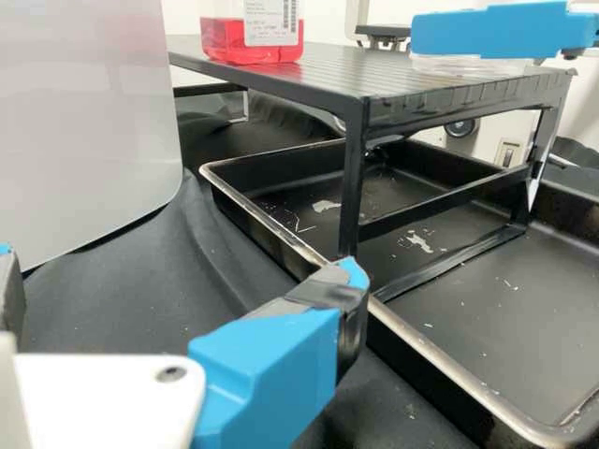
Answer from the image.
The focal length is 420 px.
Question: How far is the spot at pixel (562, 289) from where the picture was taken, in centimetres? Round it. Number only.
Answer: 33

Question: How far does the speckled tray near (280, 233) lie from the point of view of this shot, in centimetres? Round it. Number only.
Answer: 34

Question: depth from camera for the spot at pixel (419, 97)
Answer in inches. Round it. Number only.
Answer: 10

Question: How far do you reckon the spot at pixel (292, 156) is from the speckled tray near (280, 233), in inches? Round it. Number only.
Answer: 7

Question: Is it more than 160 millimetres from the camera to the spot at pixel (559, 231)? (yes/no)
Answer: Yes.

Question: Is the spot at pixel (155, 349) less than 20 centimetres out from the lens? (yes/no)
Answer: No.

